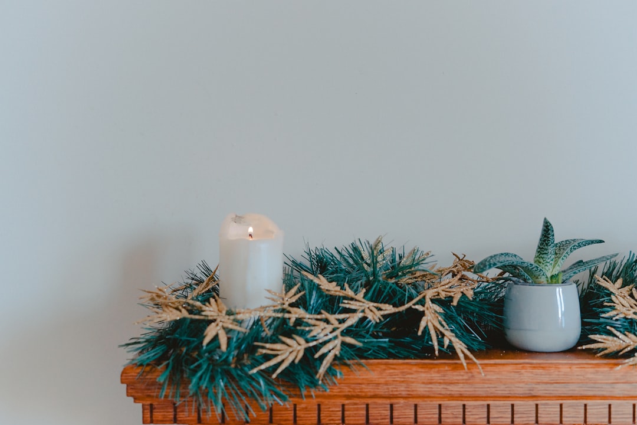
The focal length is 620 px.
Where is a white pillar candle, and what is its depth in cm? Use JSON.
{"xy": [249, 261], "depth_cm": 67.4}
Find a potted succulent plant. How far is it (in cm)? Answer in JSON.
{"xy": [542, 293], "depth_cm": 68.8}
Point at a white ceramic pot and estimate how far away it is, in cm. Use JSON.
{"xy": [542, 316], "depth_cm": 68.5}
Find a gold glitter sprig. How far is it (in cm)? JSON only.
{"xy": [324, 321], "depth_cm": 66.5}
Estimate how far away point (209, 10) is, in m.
0.863
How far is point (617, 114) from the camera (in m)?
0.850
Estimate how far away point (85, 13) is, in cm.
86.3
